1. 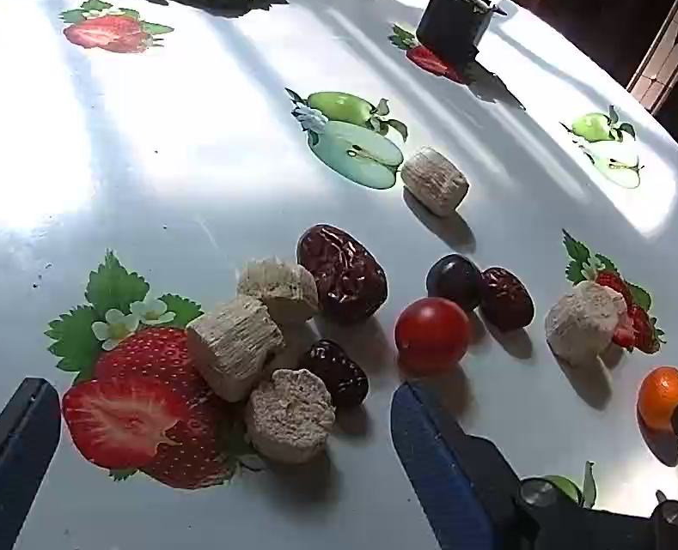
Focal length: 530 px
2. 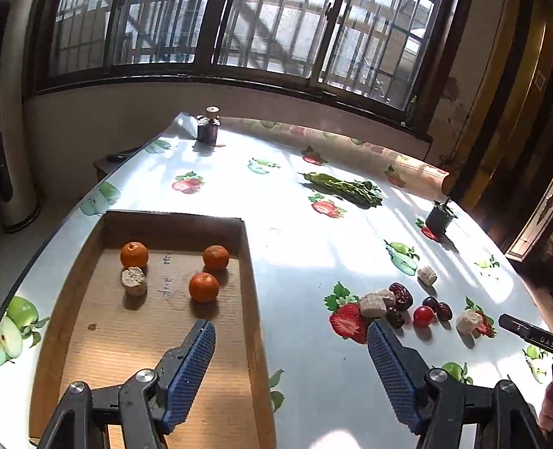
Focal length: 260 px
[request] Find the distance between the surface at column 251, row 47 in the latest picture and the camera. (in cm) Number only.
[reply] 118.6
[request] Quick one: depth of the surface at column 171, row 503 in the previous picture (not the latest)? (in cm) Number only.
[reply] 14.4
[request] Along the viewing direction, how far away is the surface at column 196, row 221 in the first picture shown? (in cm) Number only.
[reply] 21.6
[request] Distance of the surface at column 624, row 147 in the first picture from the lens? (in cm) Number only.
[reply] 41.7
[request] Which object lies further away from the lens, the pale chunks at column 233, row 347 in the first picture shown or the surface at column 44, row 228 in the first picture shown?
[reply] surface at column 44, row 228 in the first picture shown
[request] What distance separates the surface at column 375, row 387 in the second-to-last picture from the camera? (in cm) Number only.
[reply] 19.7
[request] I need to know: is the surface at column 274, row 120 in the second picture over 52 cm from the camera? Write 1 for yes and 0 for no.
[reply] 1
